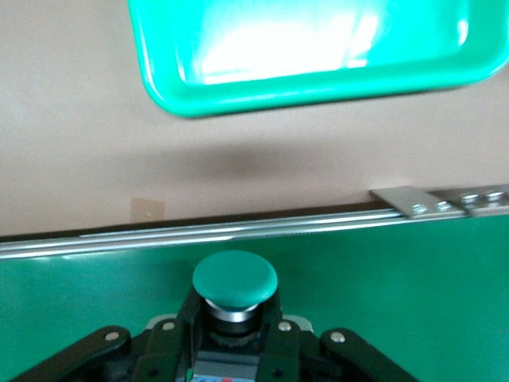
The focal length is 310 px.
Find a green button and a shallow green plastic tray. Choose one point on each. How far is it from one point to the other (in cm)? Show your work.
Green button: pixel (234, 278), depth ≈ 13.8 cm
Shallow green plastic tray: pixel (218, 56), depth ≈ 22.8 cm
Gap in the image plane ≈ 14.1 cm
Depth gap = 22.8 - 13.8 = 9.0 cm
Straight-line distance = √(gap in the image plane² + depth gap²) = √(14.1² + 9.0²) = 16.7 cm
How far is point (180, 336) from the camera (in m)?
0.112
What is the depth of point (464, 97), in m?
0.232
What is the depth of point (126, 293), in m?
0.202
